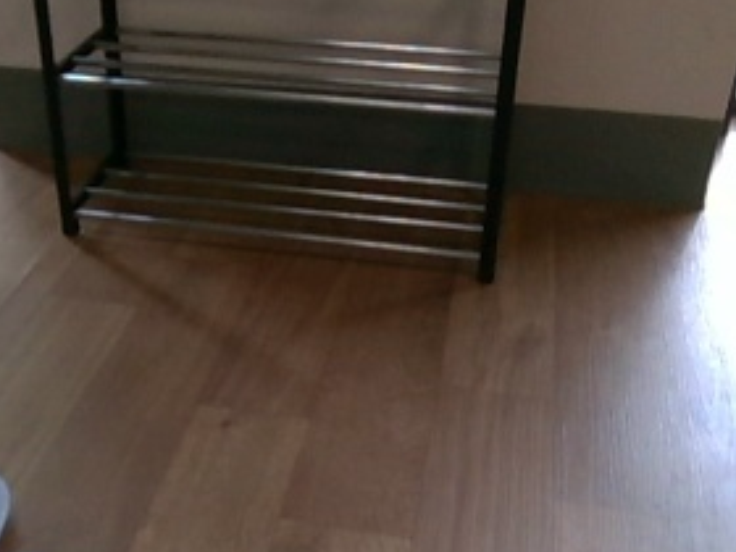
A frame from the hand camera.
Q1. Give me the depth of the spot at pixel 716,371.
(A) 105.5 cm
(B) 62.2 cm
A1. (A) 105.5 cm

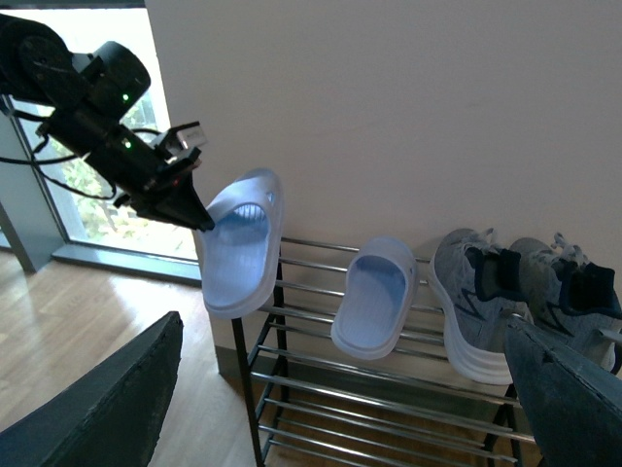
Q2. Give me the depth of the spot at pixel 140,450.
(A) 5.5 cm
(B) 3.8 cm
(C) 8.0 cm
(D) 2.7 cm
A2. (C) 8.0 cm

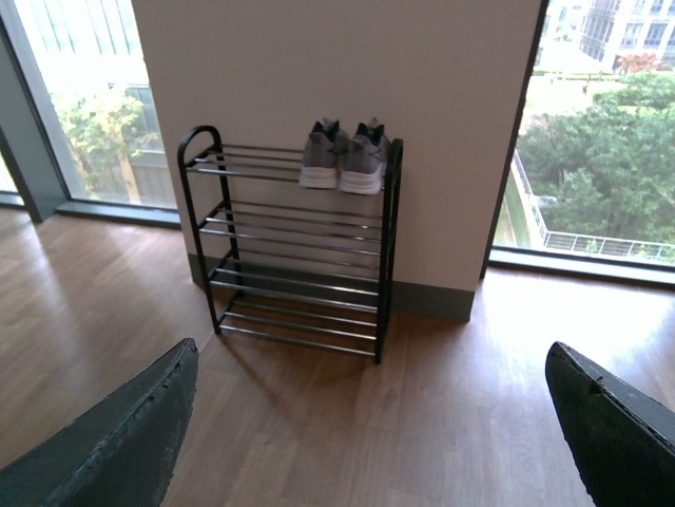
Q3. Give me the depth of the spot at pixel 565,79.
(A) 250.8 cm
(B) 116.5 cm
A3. (B) 116.5 cm

